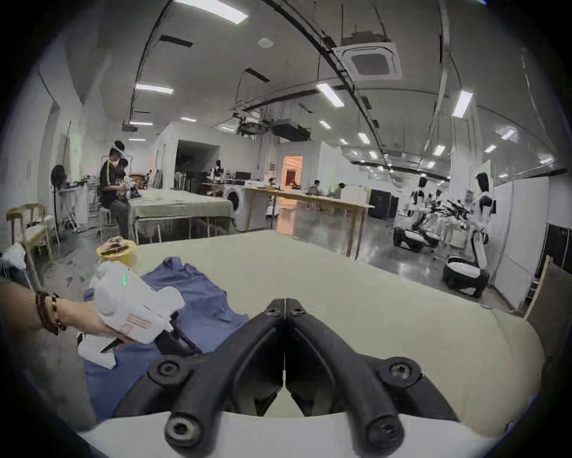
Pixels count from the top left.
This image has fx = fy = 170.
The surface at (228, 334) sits 33 centimetres from the camera.
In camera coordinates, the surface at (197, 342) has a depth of 28 centimetres.
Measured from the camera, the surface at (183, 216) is 149 centimetres away.
